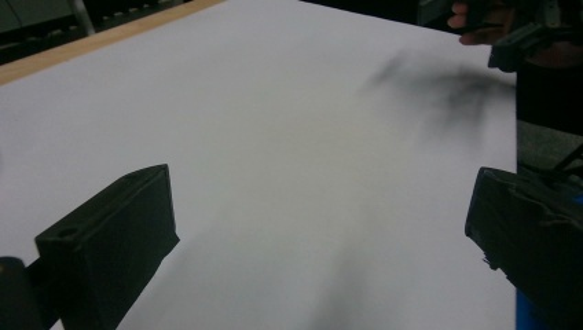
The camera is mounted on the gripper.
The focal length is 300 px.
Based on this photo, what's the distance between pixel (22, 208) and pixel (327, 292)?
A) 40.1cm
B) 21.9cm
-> B
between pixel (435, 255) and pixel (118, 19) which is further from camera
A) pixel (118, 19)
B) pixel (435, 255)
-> A
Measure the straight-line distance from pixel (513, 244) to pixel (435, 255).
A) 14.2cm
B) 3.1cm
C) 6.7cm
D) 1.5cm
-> A
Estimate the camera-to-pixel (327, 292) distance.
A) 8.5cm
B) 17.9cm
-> B
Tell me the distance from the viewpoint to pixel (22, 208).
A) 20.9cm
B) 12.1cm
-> A
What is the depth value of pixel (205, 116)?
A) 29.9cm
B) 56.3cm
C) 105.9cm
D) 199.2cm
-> A
